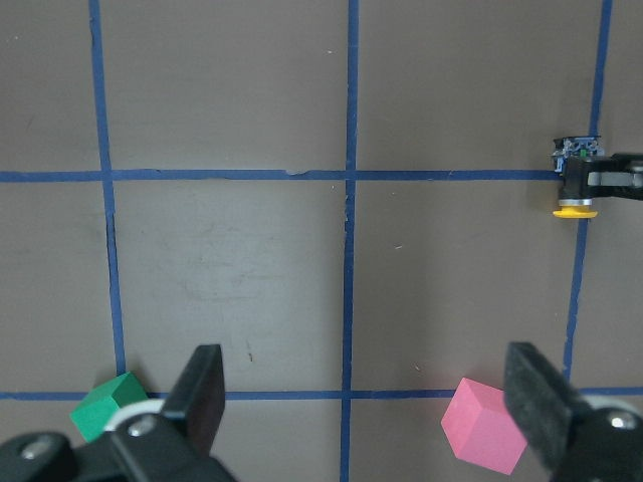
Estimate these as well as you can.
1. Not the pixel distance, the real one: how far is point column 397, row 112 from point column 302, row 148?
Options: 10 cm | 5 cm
10 cm
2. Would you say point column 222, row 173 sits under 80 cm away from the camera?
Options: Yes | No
Yes
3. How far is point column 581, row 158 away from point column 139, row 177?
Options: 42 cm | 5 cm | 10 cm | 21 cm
42 cm
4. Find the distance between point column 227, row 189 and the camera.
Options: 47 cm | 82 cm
47 cm
